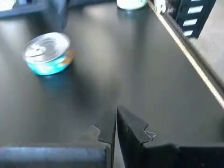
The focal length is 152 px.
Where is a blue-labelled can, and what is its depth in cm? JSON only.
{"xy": [48, 53], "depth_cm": 25.9}
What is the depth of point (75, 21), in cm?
38.0
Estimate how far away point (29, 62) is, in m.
0.254
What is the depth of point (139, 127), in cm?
7.1
